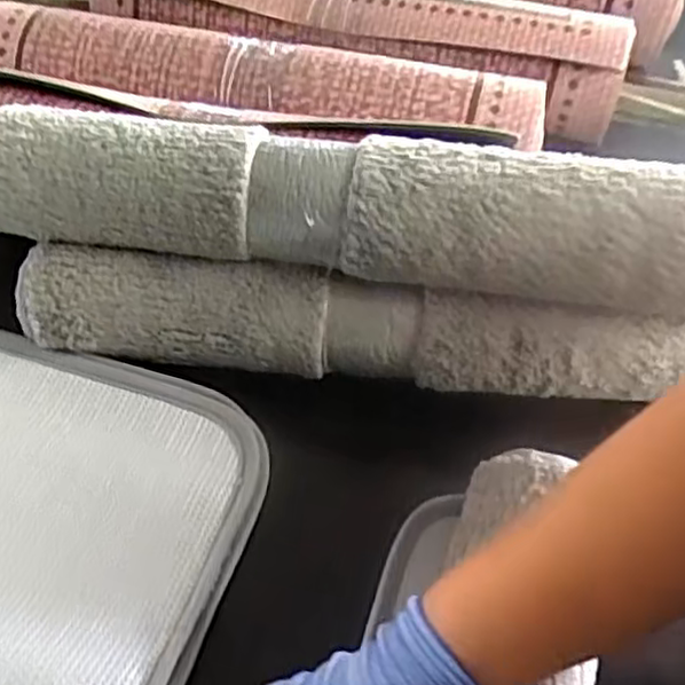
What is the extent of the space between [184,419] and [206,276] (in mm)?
98

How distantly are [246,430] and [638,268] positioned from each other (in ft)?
0.854

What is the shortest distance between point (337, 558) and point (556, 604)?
0.256m

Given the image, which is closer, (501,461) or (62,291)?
(501,461)

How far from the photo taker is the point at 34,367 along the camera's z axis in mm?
547

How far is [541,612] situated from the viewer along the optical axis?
0.337m

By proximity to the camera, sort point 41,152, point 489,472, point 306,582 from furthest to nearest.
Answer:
point 306,582 → point 41,152 → point 489,472

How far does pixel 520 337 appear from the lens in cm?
52.3

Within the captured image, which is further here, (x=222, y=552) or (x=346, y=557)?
(x=346, y=557)

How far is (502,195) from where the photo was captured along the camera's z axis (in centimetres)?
47.2

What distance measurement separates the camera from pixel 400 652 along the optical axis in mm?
338

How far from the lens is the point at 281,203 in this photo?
49.3 cm

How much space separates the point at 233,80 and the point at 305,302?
0.261 meters

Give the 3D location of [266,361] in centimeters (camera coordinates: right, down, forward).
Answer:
(-5.3, 1.3, 54.4)

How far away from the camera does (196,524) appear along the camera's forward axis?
48.0 centimetres

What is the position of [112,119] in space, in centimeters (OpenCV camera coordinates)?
(-15.2, -14.7, 52.1)

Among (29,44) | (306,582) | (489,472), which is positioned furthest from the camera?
(29,44)

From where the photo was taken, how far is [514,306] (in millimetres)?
522

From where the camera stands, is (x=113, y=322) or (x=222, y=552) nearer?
(x=222, y=552)

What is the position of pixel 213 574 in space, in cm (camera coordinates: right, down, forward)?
(-7.5, 13.6, 45.0)

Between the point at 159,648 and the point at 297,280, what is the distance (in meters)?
0.248

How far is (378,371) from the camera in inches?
21.65

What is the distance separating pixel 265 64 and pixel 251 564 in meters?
0.408
